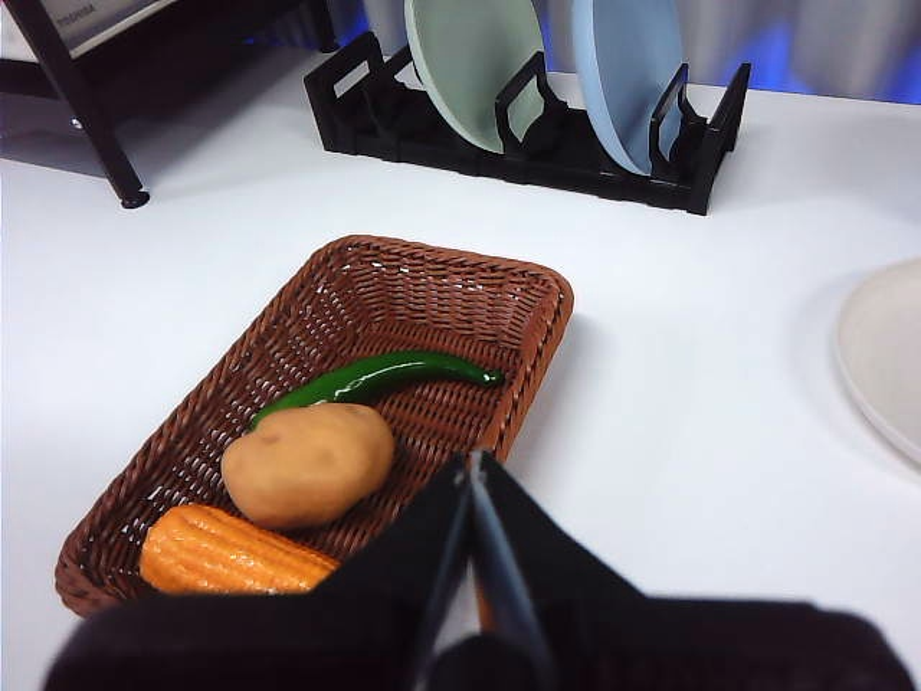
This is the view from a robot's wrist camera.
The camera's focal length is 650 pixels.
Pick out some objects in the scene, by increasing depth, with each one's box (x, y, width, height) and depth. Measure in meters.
orange corn cob: [140, 504, 198, 91], 0.326 m
brown potato: [222, 403, 172, 127], 0.345 m
green chili pepper: [250, 351, 254, 78], 0.421 m
white plate: [836, 259, 85, 205], 0.448 m
brown wicker basket: [56, 236, 517, 379], 0.497 m
light blue plate: [573, 0, 111, 176], 0.574 m
light green plate: [404, 0, 140, 153], 0.633 m
black dish rack: [304, 32, 447, 182], 0.741 m

